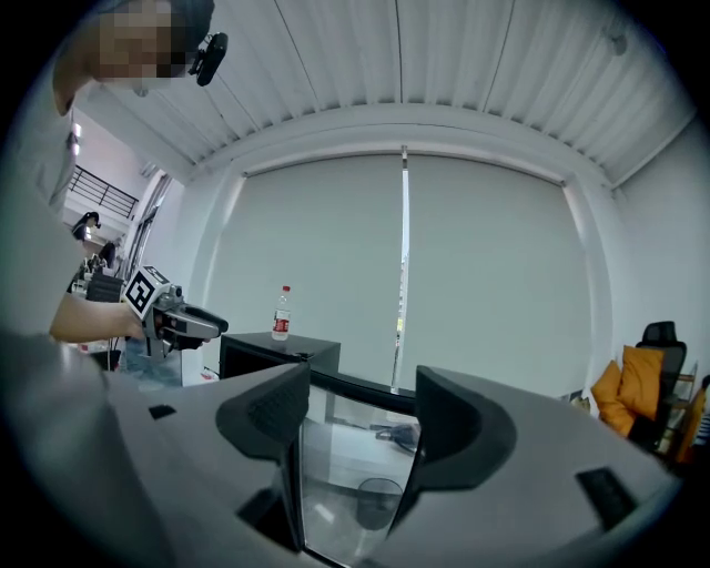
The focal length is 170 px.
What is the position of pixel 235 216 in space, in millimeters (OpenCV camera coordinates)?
(-1273, -697, 1430)

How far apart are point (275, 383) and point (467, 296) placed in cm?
113.4

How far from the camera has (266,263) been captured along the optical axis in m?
1.24

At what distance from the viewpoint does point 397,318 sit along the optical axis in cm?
100.3

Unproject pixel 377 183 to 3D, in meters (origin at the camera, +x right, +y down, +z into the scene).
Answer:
(0.148, -0.798, 1.204)

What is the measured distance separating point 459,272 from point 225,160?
262.6 centimetres

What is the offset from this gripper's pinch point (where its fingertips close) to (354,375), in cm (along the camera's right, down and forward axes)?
(-2.3, 53.0, 88.5)

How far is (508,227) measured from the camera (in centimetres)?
95.8

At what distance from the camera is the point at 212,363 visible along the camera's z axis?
119.5 cm

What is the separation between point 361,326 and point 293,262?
685 mm

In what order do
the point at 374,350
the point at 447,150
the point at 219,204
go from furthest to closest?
1. the point at 219,204
2. the point at 447,150
3. the point at 374,350

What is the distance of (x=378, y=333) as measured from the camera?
100.9cm

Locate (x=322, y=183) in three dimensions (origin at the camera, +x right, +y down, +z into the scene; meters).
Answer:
(-0.317, -0.870, 1.300)

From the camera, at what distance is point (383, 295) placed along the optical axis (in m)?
1.04

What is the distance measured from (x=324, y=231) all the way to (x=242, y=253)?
2.646 feet

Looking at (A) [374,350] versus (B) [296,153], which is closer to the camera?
(A) [374,350]

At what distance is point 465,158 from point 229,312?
8.100 ft

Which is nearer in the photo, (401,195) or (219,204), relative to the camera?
(401,195)

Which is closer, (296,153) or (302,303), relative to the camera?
(302,303)

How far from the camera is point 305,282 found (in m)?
1.15

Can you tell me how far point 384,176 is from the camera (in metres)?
1.21

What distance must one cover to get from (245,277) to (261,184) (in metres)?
1.01

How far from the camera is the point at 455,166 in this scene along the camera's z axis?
1122mm

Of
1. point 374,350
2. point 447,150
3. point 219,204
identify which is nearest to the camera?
point 374,350

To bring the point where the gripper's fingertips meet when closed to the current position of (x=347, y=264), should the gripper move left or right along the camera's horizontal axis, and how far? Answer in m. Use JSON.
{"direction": "left", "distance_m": 0.069}

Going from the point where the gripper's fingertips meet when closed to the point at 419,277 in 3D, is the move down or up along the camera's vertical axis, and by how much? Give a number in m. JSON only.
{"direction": "up", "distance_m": 0.093}

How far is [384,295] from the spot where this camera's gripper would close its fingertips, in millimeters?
951
